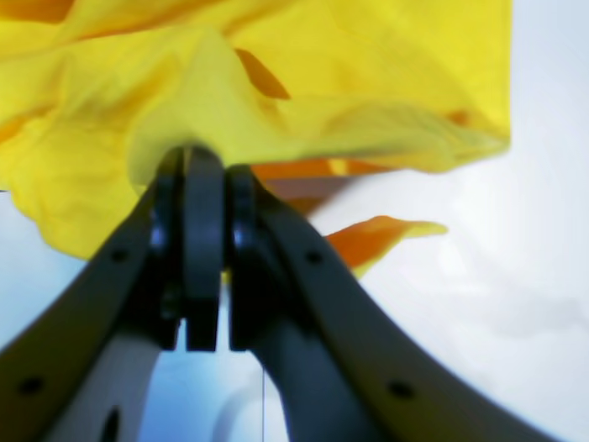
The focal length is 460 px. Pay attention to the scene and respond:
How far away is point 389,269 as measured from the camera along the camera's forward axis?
0.22 m

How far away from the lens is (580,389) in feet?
0.76

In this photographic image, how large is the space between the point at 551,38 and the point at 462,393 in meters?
0.16

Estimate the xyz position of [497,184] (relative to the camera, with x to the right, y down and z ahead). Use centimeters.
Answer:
(8.0, -1.5, 20.3)

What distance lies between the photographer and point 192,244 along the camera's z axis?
0.09 m

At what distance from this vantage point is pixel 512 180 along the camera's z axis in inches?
7.93

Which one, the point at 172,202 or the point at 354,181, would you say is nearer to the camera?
the point at 172,202

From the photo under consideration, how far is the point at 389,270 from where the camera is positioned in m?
0.22

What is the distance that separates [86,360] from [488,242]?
0.19 metres

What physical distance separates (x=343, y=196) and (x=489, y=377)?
114 mm

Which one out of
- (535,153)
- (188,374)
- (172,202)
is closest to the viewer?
(172,202)

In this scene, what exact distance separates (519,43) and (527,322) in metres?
0.12

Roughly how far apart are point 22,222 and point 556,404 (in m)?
0.29

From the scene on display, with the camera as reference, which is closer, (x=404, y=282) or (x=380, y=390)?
(x=380, y=390)

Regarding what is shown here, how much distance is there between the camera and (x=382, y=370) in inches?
2.53

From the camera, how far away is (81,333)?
0.206 ft

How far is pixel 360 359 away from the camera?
65 mm

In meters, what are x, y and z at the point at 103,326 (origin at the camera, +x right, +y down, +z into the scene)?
(-0.028, 0.016, 0.064)

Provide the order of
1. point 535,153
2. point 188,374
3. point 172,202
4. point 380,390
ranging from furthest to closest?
point 188,374 → point 535,153 → point 172,202 → point 380,390

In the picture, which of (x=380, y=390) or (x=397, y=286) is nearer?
(x=380, y=390)

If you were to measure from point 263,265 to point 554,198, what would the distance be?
6.16 inches

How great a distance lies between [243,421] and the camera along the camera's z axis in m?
0.27

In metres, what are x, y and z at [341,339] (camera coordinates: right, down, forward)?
(0.006, 0.017, 0.068)
